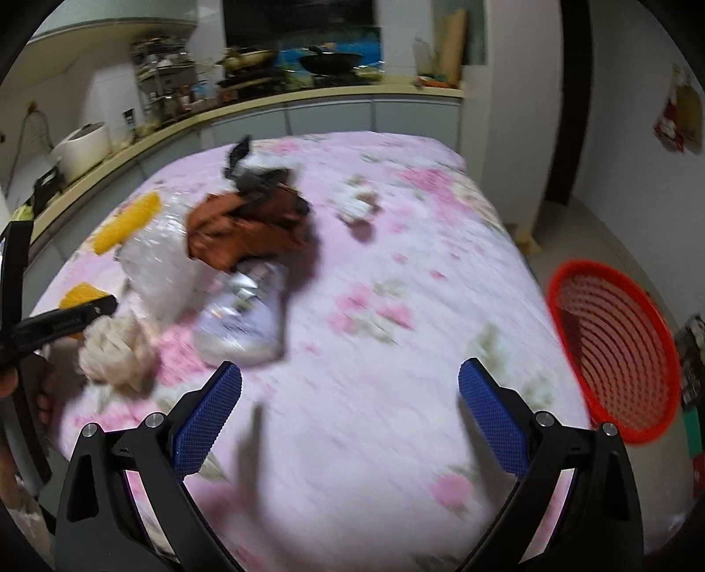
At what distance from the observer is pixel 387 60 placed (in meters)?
1.13

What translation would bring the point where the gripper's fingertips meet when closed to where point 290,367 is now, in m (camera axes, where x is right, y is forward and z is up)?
(-0.034, 0.013, -0.006)

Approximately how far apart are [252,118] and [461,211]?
1.10 meters

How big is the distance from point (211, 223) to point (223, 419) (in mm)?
112

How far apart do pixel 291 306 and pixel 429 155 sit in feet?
1.18

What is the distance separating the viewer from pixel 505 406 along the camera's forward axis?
0.07 meters

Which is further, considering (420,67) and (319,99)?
(420,67)

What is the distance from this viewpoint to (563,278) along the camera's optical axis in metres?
0.20

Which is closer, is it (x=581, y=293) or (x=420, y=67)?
(x=581, y=293)

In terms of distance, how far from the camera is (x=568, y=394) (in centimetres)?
11.2

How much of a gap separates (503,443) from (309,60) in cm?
138.1

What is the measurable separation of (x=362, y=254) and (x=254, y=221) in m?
0.09

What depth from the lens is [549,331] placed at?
0.14 m

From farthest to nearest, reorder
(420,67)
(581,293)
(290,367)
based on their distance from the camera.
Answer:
(420,67), (581,293), (290,367)

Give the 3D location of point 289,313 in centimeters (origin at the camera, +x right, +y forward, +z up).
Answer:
(-3.9, 17.3, -1.5)

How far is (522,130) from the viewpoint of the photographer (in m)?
0.70

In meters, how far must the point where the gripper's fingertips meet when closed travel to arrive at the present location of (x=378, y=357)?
0.02

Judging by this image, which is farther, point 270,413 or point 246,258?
point 246,258

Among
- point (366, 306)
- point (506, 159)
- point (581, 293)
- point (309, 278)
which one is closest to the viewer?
point (366, 306)

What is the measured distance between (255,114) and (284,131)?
15.7 cm

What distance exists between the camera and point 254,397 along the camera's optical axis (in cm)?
12.9

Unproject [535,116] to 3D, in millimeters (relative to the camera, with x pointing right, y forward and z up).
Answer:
(664, 648, 620)

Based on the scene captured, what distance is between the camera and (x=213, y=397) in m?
0.08

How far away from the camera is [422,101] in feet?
2.92

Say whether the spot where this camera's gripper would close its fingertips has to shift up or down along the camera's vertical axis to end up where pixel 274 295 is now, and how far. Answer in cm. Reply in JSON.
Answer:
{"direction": "up", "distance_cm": 3.3}

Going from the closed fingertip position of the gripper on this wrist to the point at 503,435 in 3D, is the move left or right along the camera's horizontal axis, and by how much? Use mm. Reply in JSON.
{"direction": "right", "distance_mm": 48}

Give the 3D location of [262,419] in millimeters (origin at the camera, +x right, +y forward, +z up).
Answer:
(-44, 120, -65)
